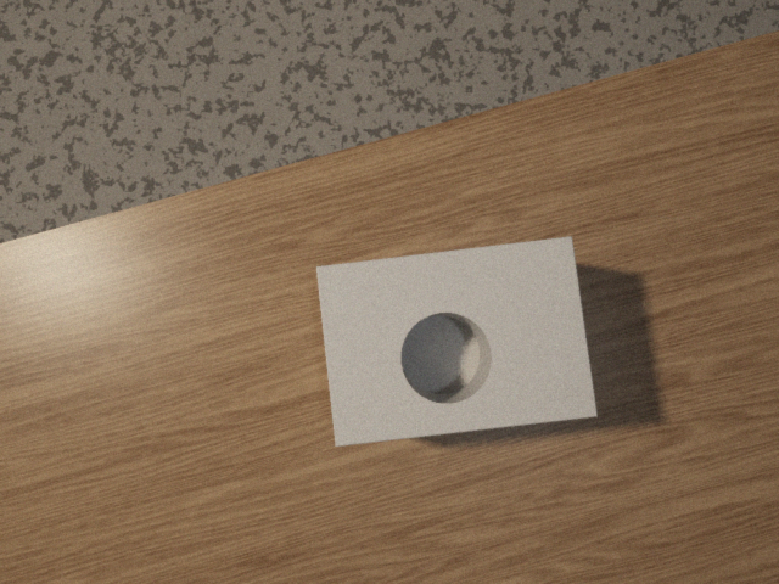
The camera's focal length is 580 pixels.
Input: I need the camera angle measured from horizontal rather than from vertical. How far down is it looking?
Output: Around 86°.
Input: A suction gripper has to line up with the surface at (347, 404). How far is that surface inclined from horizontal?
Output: Around 0°.
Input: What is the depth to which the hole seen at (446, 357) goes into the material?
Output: Around 1.6 inches.
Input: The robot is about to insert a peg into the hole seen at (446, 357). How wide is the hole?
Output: Around 1.7 inches.
